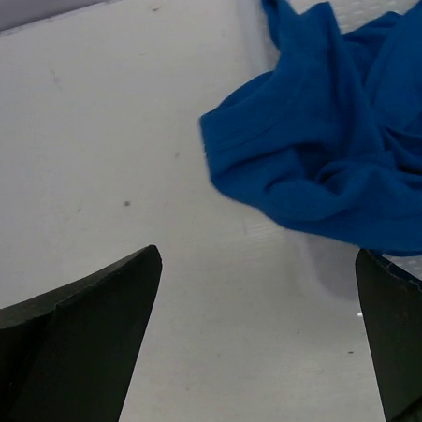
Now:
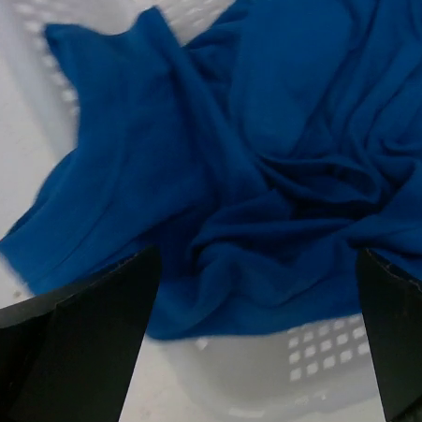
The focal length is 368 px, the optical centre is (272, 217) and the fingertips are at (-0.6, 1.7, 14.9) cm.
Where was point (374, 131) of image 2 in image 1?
out of view
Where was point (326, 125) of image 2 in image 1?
out of view
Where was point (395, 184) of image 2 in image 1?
out of view
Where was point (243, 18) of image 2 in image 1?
[390, 26]
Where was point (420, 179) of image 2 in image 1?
out of view
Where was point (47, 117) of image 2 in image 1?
[253, 47]
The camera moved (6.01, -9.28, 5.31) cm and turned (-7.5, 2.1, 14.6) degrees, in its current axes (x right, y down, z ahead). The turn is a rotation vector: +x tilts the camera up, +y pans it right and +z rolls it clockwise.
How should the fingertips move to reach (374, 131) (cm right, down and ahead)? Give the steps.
Same point in image 1: out of view, so can't triangulate
Estimated depth ≈ 24.9 cm
Right of the camera = (x - centre x) × depth / focal length = (374 - 272) × 24.9 / 368 = 6.9 cm
Down from the camera = (y - centre y) × depth / focal length = (131 - 217) × 24.9 / 368 = -5.8 cm
Offset = (right, down, depth) - fingertips = (6.9, -5.8, 24.9) - (-0.6, 1.7, 14.9) = (7.5, -7.5, 10.0) cm
Would the fingertips close on that exact spot? no
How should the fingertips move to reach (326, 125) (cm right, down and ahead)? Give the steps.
Same point in image 1: out of view, so can't triangulate
Estimated depth ≈ 25.1 cm
Right of the camera = (x - centre x) × depth / focal length = (326 - 272) × 25.1 / 368 = 3.7 cm
Down from the camera = (y - centre y) × depth / focal length = (125 - 217) × 25.1 / 368 = -6.3 cm
Offset = (right, down, depth) - fingertips = (3.7, -6.3, 25.1) - (-0.6, 1.7, 14.9) = (4.3, -8.0, 10.2) cm
Would the fingertips close on that exact spot? no
